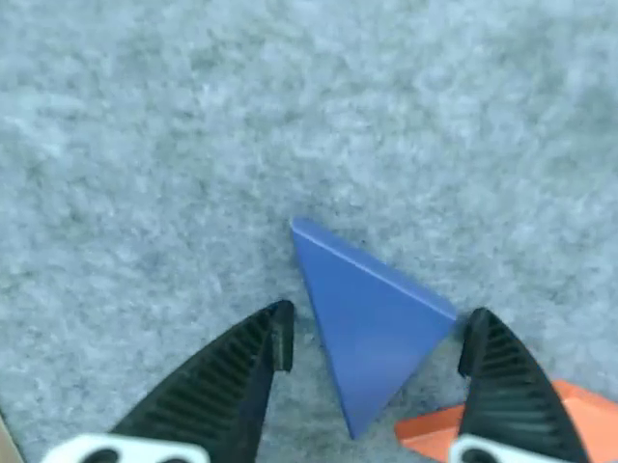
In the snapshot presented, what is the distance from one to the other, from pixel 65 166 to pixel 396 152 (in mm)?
80

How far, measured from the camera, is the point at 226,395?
8.8 cm

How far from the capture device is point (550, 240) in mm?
105

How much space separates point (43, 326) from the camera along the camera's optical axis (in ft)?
0.401

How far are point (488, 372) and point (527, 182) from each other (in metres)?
0.044

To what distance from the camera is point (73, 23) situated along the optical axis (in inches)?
3.78

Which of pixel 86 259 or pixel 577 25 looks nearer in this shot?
pixel 577 25

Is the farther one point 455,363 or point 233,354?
point 455,363

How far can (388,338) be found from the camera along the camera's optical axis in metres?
0.109

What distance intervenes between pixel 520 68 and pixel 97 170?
100 mm

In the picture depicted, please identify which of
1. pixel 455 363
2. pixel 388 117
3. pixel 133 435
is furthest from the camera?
pixel 455 363

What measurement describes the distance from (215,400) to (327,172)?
55mm

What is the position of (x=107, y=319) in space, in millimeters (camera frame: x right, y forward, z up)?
(-59, 121, -24)

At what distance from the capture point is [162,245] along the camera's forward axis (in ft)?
0.368

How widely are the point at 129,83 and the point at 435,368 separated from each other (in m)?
0.105

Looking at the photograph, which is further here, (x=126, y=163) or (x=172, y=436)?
(x=126, y=163)

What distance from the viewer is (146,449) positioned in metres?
0.072

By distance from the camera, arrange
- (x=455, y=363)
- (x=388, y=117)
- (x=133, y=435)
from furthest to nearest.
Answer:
(x=455, y=363), (x=388, y=117), (x=133, y=435)

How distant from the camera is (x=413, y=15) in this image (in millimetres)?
91

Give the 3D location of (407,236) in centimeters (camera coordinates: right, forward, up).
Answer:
(2.1, 10.7, -0.1)

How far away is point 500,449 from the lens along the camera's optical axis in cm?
7.5

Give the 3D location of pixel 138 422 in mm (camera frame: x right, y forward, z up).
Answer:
(-33, 79, -35)

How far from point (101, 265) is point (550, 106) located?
11.5cm
